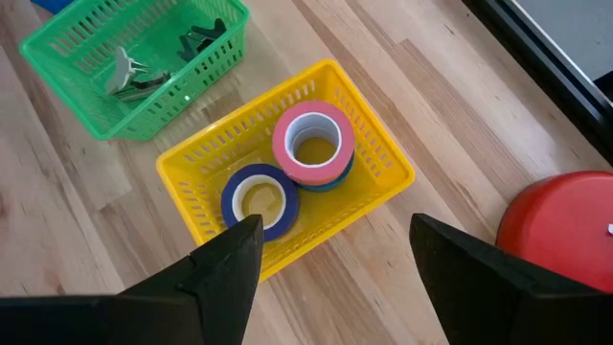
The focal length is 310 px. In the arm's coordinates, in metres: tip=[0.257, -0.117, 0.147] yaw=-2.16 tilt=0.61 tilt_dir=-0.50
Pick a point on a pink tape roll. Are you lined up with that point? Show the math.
Pink tape roll: pixel (313, 144)
Where the gripper would land if lowered straight down: (334, 240)
Error right in the image ≈ -0.017 m
Error up in the image ≈ 0.083 m
Image right, in the arm's axes = (cos(yaw), sin(yaw)) = (cos(-2.16), sin(-2.16)) = (-0.556, -0.831)
Image up, in the arm's axes = (-sin(yaw), cos(yaw)) = (0.831, -0.556)
Move = error right × image right + error up × image up = -0.017 × (-0.556, -0.831) + 0.083 × (0.831, -0.556) = (0.078, -0.032) m
Goal = tip + move = (0.257, -0.117) + (0.078, -0.032) = (0.335, -0.149) m
Length of the move = √(0.078² + (-0.032)²) = 0.084 m
Lined up (within 0.02 m)? 0.084 ≥ 0.02, so no
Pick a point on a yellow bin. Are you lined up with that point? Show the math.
Yellow bin: pixel (393, 163)
Where the gripper would land if lowered straight down: (334, 240)
Error right in the image ≈ 0.043 m
Error up in the image ≈ 0.055 m
Image right, in the arm's axes = (cos(yaw), sin(yaw)) = (cos(-2.16), sin(-2.16)) = (-0.556, -0.831)
Image up, in the arm's axes = (-sin(yaw), cos(yaw)) = (0.831, -0.556)
Move = error right × image right + error up × image up = 0.043 × (-0.556, -0.831) + 0.055 × (0.831, -0.556) = (0.022, -0.066) m
Goal = tip + move = (0.257, -0.117) + (0.022, -0.066) = (0.279, -0.183) m
Length of the move = √(0.022² + (-0.066)²) = 0.070 m
Lined up (within 0.02 m)? 0.070 ≥ 0.02, so no
